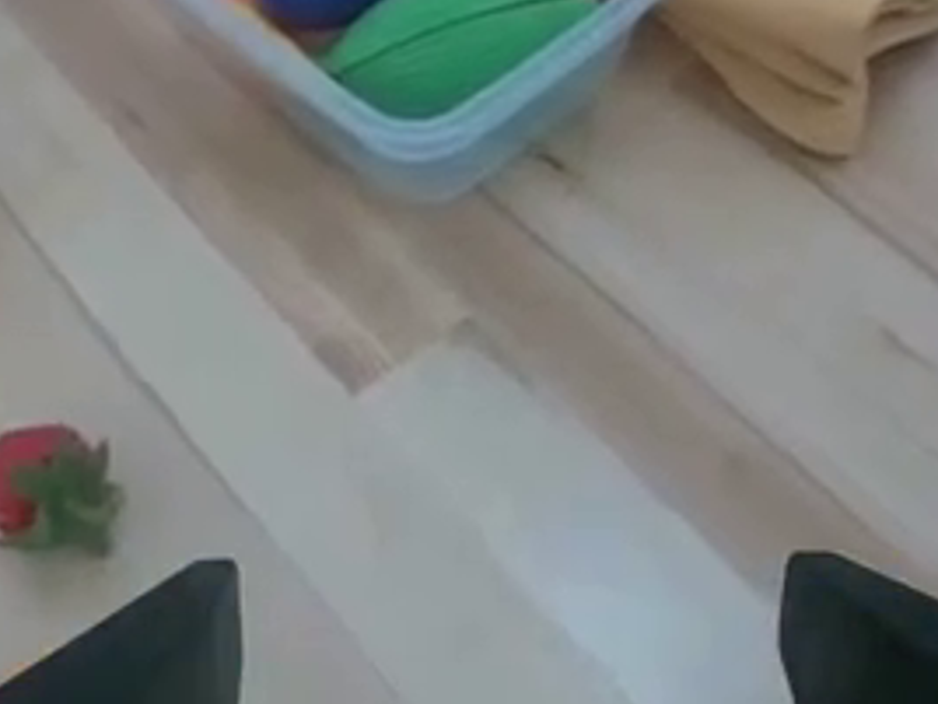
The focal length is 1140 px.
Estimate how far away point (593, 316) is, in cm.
34.0
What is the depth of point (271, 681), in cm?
29.1
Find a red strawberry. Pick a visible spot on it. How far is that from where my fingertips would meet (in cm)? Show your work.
Where the fingertips would meet: pixel (517, 599), depth: about 10.9 cm
Red strawberry: pixel (47, 495), depth: about 29.5 cm
Forward = object depth - fingertip depth = 29.5 - 10.9 = 18.6 cm
Right of the fingertips: about -10.4 cm
Down from the fingertips: about 0.5 cm
Straight-line distance = sqrt(forward^2 + right^2 + down^2) = sqrt(18.6^2 + (-10.4)^2 + 0.5^2) = 21.3 cm
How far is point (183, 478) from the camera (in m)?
0.322
